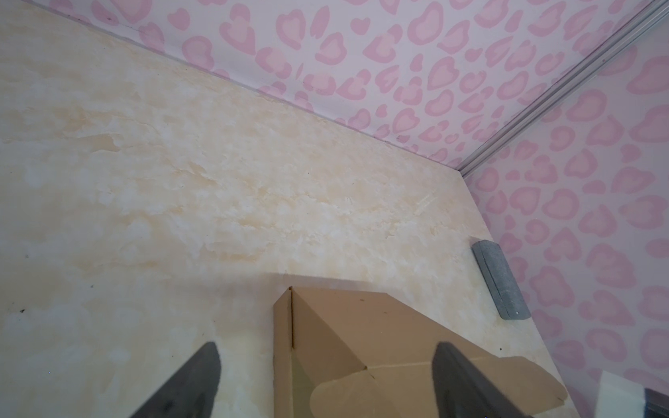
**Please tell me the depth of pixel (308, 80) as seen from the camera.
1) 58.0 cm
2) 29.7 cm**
1

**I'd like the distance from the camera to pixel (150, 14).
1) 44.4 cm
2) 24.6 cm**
1

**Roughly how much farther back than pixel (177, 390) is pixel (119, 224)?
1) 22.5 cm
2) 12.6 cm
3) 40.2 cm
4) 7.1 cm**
1

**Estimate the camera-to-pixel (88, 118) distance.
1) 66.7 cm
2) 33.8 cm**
2

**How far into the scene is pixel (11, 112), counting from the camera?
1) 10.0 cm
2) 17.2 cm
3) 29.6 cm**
3

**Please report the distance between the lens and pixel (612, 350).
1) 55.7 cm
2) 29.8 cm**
1

